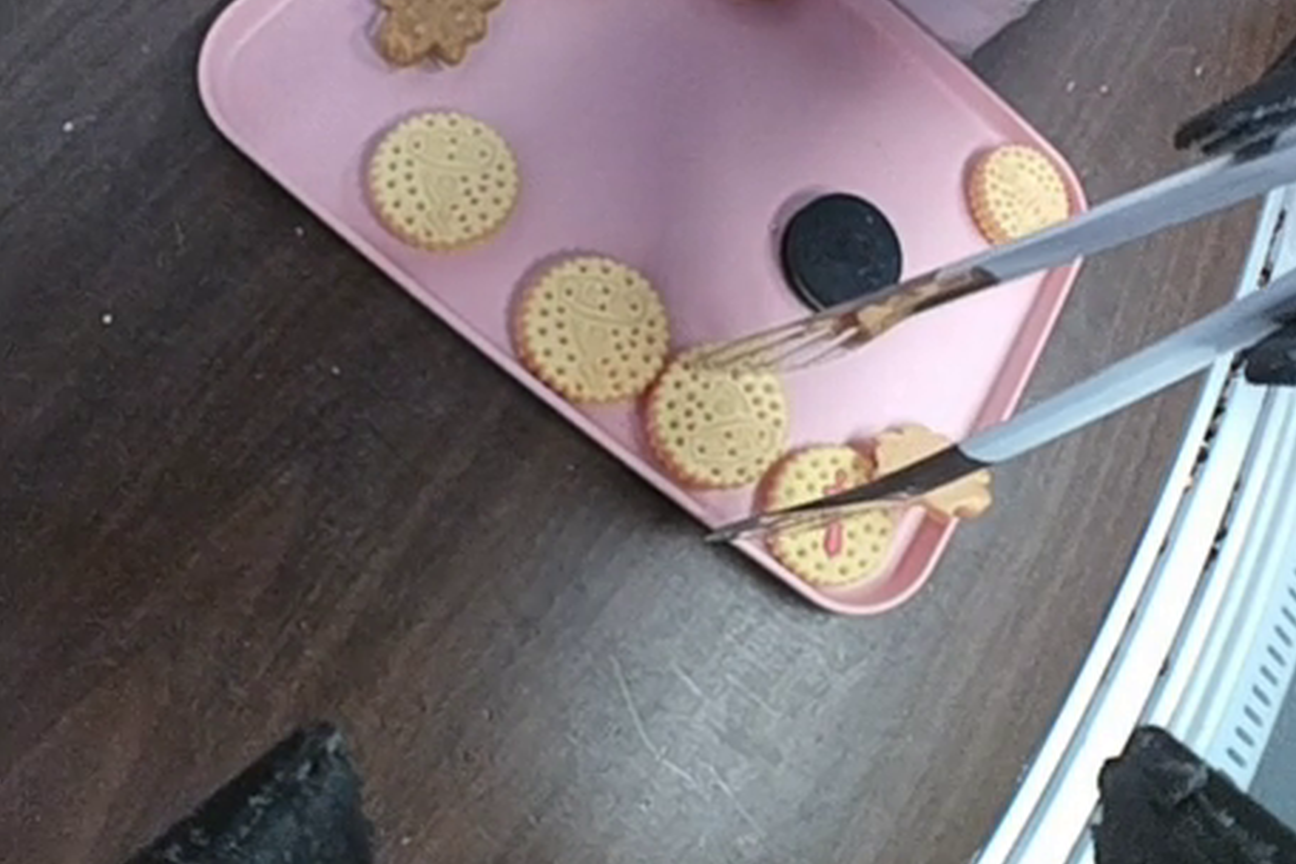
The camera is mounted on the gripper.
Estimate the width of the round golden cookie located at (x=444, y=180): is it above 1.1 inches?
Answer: Yes
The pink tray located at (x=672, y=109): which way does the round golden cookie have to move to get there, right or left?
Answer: Right
